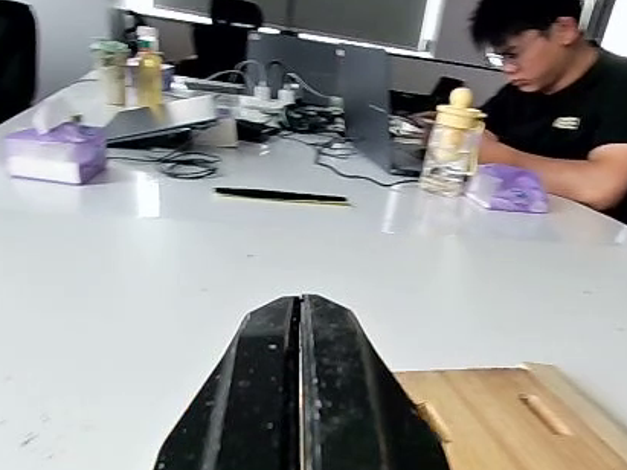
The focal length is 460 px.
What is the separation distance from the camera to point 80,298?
38.3cm

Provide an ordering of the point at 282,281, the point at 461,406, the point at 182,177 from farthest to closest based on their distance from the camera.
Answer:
the point at 182,177 > the point at 282,281 > the point at 461,406

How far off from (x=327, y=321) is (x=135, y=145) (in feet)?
2.81

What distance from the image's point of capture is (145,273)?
17.38 inches

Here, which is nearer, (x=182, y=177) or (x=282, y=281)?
(x=282, y=281)

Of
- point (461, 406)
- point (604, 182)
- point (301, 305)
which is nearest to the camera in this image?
point (301, 305)

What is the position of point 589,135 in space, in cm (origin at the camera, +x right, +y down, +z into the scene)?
(61.4, -21.9, 110.3)

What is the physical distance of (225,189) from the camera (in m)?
0.71

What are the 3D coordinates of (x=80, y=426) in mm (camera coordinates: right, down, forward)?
(-140, 115, 262)

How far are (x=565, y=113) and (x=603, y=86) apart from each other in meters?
0.09

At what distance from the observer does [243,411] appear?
6.0 cm

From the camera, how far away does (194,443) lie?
0.06m

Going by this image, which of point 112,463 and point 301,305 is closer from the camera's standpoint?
point 301,305

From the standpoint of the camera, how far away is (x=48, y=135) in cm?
61.8

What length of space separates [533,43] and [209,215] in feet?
2.90

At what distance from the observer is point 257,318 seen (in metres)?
0.08

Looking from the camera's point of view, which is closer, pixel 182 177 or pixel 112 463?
pixel 112 463

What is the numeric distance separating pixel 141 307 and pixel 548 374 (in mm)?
338

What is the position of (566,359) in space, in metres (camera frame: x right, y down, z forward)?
(0.233, 0.116, 0.433)

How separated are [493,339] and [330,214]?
0.32m

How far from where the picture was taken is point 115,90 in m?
1.18

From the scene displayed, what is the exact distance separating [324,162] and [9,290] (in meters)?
0.71

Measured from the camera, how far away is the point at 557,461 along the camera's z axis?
0.28 m
